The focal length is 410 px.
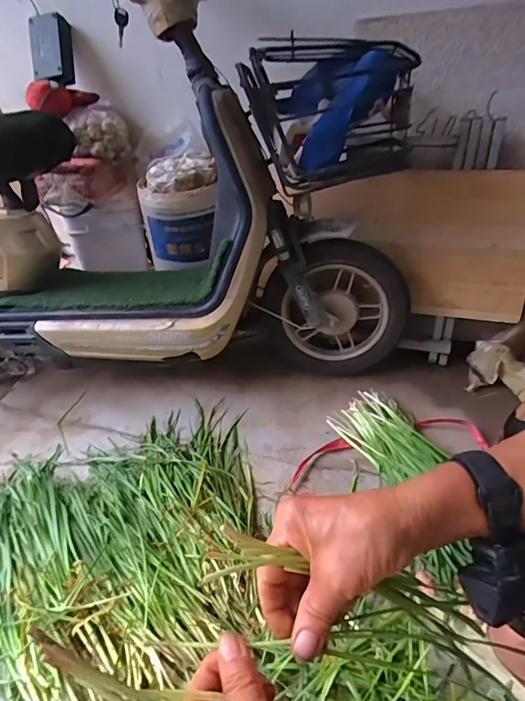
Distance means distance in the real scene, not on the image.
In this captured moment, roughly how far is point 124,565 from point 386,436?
0.579 meters

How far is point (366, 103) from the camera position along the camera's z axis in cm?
76.5

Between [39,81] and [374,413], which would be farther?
[39,81]

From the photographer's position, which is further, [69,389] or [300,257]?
[69,389]

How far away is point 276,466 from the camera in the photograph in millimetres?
899

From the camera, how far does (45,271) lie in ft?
3.394

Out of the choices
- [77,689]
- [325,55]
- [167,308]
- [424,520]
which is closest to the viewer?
[424,520]

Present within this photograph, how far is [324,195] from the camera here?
88.0cm

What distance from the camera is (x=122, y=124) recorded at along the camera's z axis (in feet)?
3.750

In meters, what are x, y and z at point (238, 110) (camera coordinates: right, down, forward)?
(-0.048, -0.484, 0.824)

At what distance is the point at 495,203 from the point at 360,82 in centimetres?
43.0

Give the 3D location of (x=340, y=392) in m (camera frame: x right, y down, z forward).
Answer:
(0.205, 0.112, 1.079)

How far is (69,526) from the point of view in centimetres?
78.2

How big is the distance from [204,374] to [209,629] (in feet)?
2.128

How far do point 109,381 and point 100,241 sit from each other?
445 millimetres

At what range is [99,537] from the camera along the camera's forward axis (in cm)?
75.5

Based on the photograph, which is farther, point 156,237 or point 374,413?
point 156,237

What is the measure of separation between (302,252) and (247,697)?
82.5cm

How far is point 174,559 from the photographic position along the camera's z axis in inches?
28.60

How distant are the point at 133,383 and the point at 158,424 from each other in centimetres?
20.4

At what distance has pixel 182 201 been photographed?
42.25 inches

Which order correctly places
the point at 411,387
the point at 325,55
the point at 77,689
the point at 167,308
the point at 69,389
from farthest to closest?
1. the point at 69,389
2. the point at 411,387
3. the point at 167,308
4. the point at 325,55
5. the point at 77,689

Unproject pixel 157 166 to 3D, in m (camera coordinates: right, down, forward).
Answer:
(-0.290, -0.507, 1.124)
